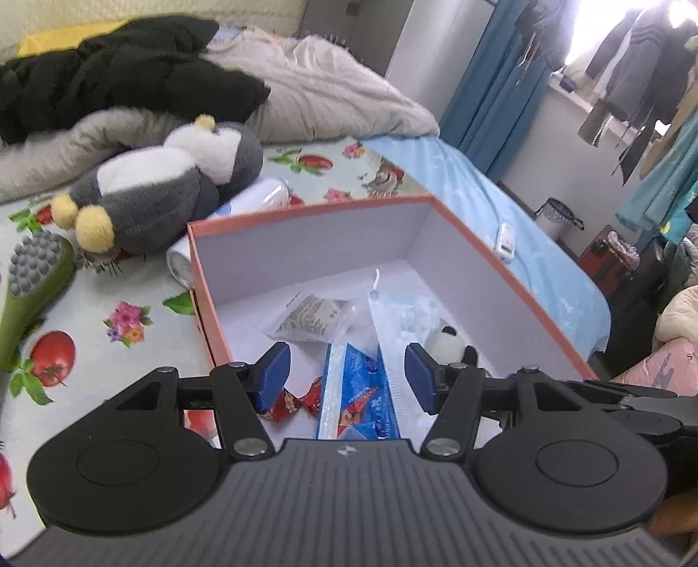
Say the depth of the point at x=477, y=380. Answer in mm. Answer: Roughly 92 mm.
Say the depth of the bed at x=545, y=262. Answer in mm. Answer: Roughly 632 mm.
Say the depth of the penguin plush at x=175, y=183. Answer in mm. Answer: Roughly 332 mm.
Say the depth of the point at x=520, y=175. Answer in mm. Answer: Roughly 2143 mm.
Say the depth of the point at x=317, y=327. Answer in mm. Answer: Roughly 314 mm.
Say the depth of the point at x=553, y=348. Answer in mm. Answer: Roughly 307 mm.
